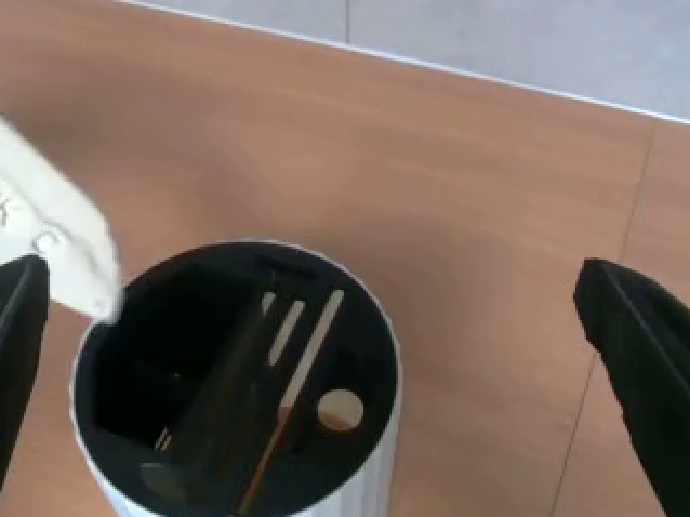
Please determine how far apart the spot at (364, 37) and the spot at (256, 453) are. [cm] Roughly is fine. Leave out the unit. 57
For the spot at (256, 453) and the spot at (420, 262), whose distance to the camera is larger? spot at (420, 262)
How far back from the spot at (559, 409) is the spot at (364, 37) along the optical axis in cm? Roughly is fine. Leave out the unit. 24
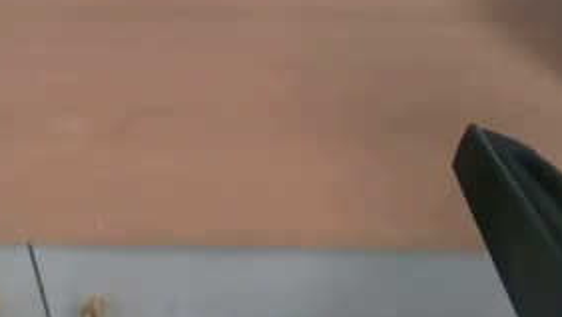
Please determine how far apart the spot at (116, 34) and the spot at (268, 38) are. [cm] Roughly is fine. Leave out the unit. 13
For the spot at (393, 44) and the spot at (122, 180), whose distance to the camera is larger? spot at (393, 44)
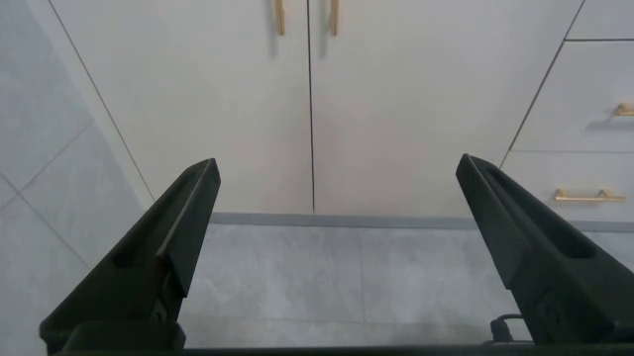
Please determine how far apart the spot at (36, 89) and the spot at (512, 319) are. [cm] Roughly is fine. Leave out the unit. 108
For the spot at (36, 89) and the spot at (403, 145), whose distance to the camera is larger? spot at (403, 145)
